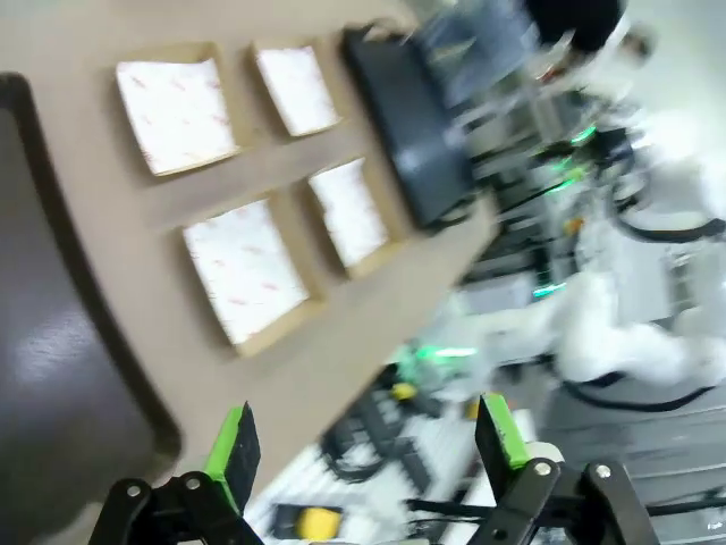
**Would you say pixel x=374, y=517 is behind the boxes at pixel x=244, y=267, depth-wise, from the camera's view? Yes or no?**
Yes

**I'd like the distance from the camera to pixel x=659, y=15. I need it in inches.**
112.9 in

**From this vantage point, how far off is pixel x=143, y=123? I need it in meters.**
0.354 m

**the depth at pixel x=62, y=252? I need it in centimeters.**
28.0 cm

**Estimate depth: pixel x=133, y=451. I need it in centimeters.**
29.7 cm

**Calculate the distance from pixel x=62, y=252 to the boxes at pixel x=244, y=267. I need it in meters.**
0.193 m

